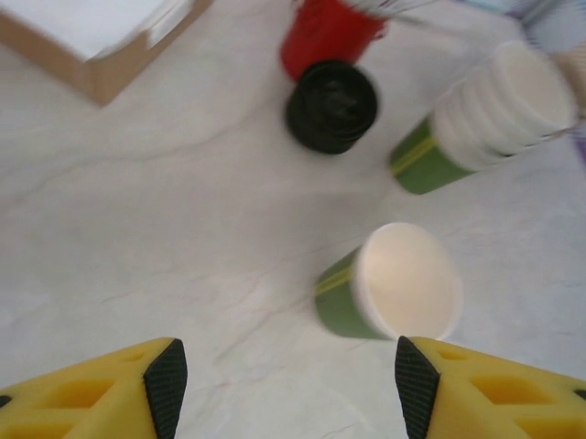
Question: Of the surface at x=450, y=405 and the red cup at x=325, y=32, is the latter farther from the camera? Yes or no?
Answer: Yes.

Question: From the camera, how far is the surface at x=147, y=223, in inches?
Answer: 12.1 in.

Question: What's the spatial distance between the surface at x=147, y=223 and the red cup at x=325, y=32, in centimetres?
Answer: 25.6 cm.

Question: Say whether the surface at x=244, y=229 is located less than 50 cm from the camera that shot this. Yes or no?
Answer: Yes.

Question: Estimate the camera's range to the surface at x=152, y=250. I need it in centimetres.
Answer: 30.0 cm.

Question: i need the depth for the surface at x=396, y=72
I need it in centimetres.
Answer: 51.3 cm.

